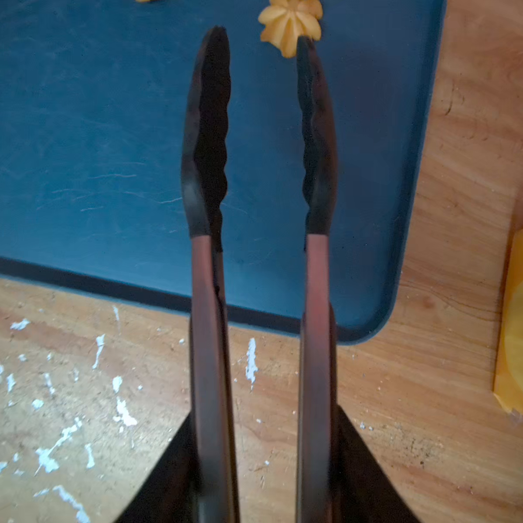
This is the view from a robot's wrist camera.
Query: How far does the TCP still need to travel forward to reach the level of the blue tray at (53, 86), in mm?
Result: 157
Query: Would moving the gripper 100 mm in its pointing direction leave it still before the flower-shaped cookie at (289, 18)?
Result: yes
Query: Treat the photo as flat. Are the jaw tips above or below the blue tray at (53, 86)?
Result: below
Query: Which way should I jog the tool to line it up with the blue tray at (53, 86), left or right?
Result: left
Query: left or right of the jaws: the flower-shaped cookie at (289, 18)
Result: right
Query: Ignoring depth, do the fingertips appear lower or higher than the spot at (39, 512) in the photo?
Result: higher
